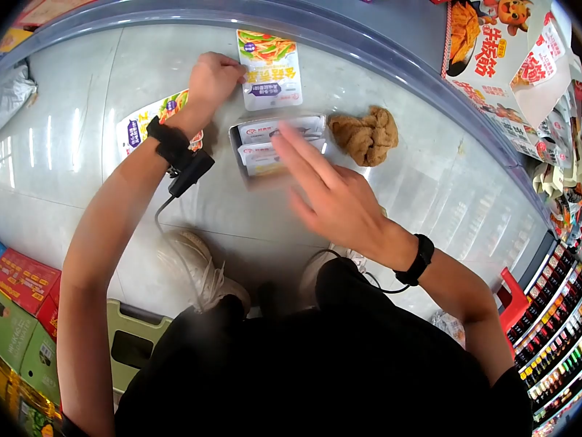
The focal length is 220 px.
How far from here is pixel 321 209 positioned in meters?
0.23

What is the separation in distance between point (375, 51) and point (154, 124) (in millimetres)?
262

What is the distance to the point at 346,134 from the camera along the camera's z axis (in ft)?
1.17

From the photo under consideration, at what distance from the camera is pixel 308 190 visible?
224 mm

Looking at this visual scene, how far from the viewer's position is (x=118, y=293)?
47.8cm

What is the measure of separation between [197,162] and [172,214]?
20.0 cm

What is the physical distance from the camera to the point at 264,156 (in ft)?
0.85

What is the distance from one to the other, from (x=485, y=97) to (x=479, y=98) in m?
0.02

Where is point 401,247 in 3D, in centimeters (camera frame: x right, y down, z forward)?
(13.0, 3.4, 24.1)

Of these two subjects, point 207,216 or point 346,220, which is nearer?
point 346,220

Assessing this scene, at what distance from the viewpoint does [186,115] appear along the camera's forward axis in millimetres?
214

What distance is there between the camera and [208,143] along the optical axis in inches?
14.03

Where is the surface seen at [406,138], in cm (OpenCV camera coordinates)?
(24.7, -17.3, 41.4)

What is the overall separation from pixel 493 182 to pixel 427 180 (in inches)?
15.53

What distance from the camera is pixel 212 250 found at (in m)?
0.47

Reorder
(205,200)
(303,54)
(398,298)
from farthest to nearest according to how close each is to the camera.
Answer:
1. (398,298)
2. (205,200)
3. (303,54)

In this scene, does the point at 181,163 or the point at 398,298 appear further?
the point at 398,298

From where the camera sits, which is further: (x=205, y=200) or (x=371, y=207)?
(x=205, y=200)

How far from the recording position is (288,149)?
0.726ft

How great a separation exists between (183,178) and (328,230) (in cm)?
18.6

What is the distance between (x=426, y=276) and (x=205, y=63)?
0.41m

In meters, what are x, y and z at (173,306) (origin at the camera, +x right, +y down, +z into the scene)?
(-0.328, 0.246, 0.530)

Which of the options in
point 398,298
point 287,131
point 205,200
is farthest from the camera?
point 398,298
